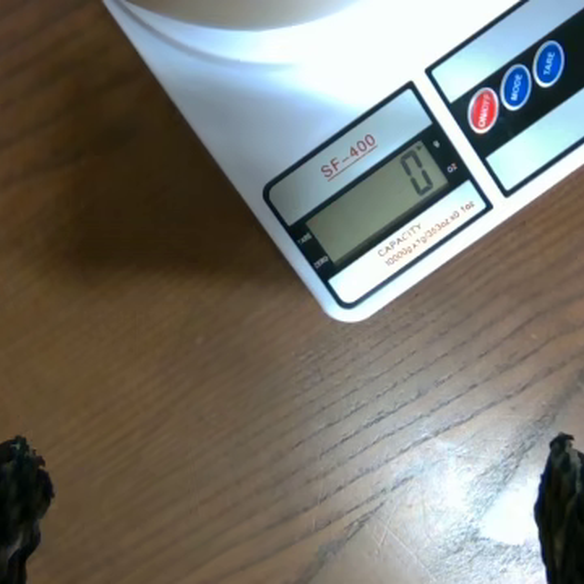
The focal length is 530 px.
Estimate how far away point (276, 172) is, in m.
0.191
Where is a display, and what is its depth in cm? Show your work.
Location: (406, 184)
Edges: (320, 242), (436, 161)
Size in the image = sqrt((436 - 320)^2 + (242 - 161)^2) = 141 px
Physical size: about 5.2 cm
Depth = focal length * physical size / size in the image = 530 * 5.2 / 141 = 19.5 cm
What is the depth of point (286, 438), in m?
0.216
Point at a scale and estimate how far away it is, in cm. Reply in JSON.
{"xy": [391, 119], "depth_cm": 19.0}
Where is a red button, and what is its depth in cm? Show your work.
Location: (484, 106)
Edges: (484, 88), (484, 132)
Size in the image = 132 - 88 = 44 px
Physical size: about 1.6 cm
Depth = focal length * physical size / size in the image = 530 * 1.6 / 44 = 19.3 cm
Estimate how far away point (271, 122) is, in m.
0.189
